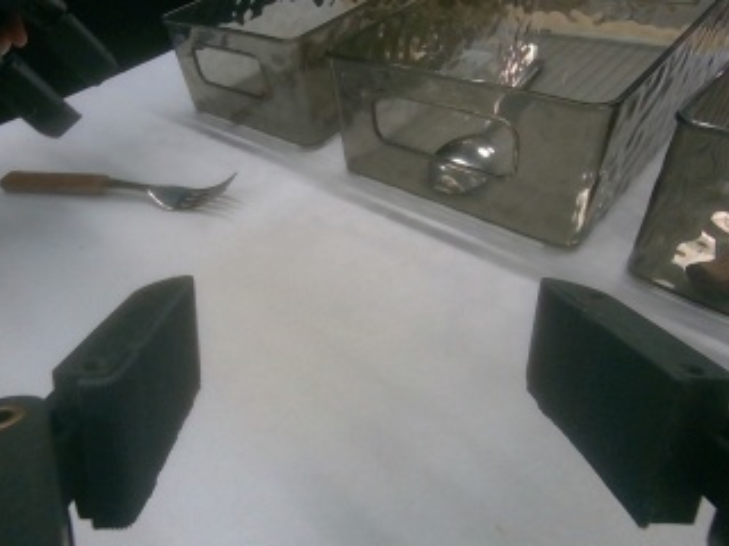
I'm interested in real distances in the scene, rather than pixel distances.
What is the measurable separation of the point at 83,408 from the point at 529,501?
0.155m

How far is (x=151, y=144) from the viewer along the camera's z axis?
0.382 meters

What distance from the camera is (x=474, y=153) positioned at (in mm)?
276

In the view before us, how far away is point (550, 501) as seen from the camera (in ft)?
0.559

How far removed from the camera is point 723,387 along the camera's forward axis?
7.1cm

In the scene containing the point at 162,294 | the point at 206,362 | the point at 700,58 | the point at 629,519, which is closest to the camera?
the point at 162,294

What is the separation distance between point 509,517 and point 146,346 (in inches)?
5.68

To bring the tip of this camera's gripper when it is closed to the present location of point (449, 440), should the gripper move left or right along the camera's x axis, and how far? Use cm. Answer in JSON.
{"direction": "right", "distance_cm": 3.3}

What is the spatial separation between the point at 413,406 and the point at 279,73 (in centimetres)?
22.9

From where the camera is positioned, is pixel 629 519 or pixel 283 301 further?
pixel 283 301

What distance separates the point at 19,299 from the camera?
0.870 feet

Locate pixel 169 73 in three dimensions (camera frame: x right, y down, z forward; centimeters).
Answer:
(-19.7, -20.2, 48.3)

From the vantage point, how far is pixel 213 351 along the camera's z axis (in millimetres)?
227

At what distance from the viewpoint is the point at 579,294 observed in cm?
9.5

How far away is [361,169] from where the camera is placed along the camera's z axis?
1.030ft

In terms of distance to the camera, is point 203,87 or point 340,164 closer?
point 340,164

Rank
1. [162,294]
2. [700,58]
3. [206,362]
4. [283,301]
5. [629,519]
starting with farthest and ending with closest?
[700,58] > [283,301] > [206,362] > [629,519] > [162,294]

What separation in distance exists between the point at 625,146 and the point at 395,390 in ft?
0.496

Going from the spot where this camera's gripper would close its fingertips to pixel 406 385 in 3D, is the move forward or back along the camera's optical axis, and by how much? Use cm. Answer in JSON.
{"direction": "forward", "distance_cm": 9.4}

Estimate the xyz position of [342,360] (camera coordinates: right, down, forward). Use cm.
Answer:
(-1.0, 3.9, 21.8)

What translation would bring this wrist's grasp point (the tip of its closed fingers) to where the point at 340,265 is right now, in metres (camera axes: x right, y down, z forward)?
(-0.011, -0.011, 0.149)

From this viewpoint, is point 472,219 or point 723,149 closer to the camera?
point 723,149

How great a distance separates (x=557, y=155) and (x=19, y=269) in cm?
30.4

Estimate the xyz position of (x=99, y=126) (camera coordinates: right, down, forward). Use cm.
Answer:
(-23.5, -13.0, 41.7)

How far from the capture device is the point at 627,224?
26.2 cm

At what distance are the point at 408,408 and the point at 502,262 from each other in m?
0.093

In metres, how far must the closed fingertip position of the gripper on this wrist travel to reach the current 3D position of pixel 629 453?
0.058
